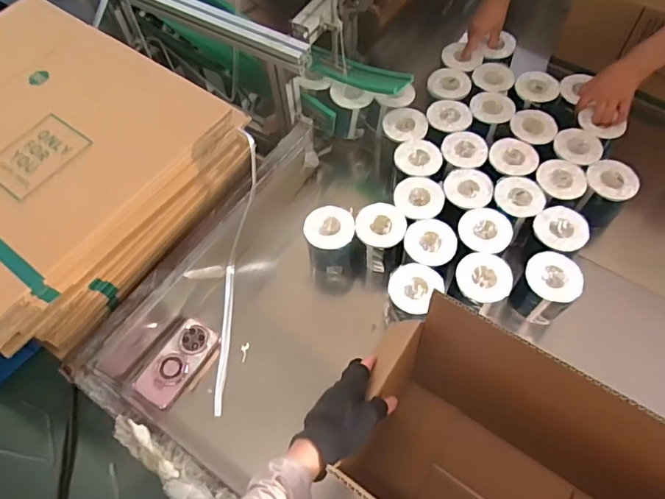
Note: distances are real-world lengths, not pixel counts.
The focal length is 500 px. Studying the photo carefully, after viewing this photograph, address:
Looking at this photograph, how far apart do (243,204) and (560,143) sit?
0.668 m

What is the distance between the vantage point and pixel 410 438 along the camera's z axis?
32.99 inches

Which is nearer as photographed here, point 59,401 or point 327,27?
point 327,27

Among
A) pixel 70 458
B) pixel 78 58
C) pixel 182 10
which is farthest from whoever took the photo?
pixel 70 458

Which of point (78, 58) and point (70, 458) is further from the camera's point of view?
point (70, 458)

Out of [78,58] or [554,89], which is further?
[554,89]

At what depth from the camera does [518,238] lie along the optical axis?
1001mm

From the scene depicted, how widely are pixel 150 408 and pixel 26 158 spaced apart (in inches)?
18.99

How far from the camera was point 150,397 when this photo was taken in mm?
912

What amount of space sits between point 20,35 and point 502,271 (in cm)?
101.4

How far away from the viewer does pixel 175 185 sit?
850 mm

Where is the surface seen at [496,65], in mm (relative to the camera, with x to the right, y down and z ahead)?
(384, -430, 1162)

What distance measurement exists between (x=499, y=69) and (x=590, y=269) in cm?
51.6

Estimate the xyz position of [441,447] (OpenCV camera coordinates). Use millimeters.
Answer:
(183, 332, 835)

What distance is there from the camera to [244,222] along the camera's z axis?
1.006 m

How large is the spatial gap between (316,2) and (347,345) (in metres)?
0.712

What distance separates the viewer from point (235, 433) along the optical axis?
2.976 feet

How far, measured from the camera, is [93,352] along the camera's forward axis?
81.0 centimetres

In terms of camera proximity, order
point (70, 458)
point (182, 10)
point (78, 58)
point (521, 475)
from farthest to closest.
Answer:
point (70, 458), point (182, 10), point (78, 58), point (521, 475)

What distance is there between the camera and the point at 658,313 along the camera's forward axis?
1116mm

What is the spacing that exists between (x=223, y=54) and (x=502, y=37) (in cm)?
66.9

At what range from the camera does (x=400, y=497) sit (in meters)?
0.812

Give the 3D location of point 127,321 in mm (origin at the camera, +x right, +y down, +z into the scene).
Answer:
(-348, 123, 846)
